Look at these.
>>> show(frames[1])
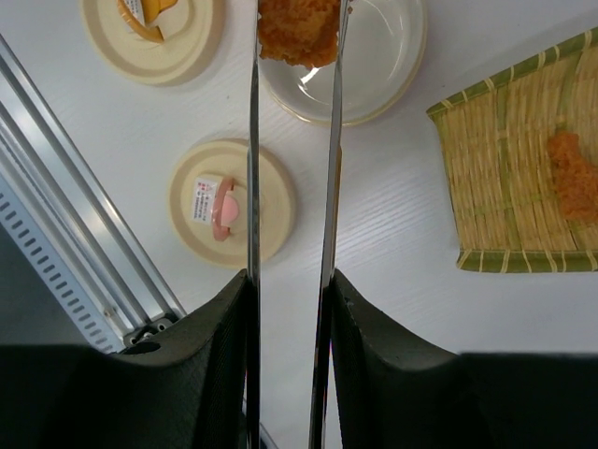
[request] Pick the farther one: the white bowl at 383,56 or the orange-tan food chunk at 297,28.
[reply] the white bowl
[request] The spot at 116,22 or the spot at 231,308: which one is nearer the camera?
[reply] the spot at 231,308
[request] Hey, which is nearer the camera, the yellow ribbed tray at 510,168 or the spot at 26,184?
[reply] the yellow ribbed tray at 510,168
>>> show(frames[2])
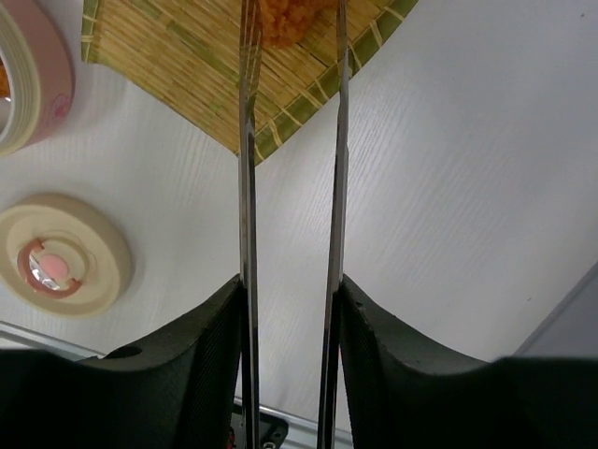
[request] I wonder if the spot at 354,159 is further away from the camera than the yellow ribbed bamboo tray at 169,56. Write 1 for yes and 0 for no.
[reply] 1
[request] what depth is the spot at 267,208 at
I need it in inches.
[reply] 11.6 in
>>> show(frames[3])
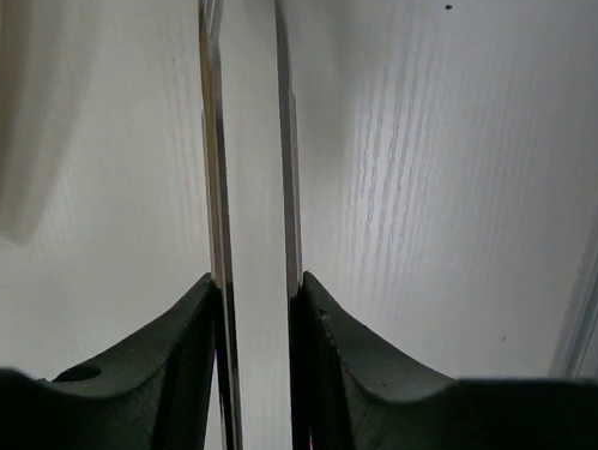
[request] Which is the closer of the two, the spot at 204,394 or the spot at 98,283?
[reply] the spot at 204,394
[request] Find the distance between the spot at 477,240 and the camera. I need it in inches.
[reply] 8.6 in
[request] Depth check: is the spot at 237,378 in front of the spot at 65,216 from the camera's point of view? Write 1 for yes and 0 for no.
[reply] 0
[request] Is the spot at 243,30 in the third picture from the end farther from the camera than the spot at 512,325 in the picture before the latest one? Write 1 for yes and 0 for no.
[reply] 0
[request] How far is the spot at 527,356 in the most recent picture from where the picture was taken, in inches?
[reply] 9.5 in
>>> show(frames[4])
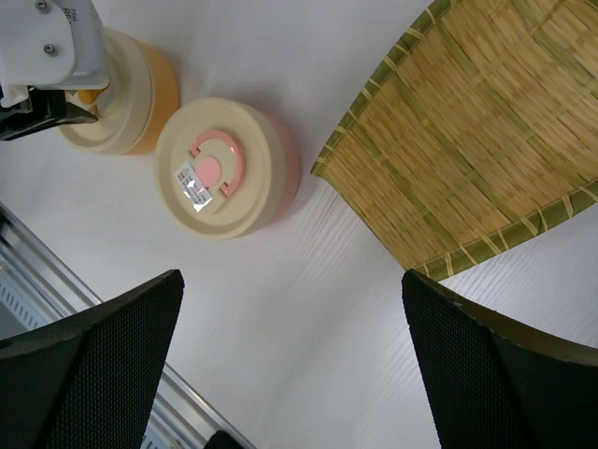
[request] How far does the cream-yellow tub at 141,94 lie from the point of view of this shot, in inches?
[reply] 12.5 in
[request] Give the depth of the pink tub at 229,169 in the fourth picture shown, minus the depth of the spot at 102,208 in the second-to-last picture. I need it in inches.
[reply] 2.6 in
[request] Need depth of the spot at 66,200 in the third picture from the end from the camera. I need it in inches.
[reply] 11.6 in
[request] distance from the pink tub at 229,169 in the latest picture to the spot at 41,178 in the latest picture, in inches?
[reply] 13.0 in
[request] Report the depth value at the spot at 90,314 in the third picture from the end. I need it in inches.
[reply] 13.1 in
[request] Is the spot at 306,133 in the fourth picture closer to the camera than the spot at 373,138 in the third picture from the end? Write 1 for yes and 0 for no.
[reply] 0
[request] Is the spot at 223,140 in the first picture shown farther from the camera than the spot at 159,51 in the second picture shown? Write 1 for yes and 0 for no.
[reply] 1
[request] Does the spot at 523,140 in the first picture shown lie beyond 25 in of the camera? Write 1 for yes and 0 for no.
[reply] 0
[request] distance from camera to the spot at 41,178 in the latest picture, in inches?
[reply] 18.4 in
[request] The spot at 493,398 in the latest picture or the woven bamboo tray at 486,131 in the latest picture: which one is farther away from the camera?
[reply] the woven bamboo tray at 486,131 in the latest picture
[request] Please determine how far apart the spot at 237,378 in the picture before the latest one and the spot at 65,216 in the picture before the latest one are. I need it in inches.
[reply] 5.0 in
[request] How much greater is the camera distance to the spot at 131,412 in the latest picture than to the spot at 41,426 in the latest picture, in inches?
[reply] 1.5 in
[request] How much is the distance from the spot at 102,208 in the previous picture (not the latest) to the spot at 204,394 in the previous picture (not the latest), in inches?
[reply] 5.6 in
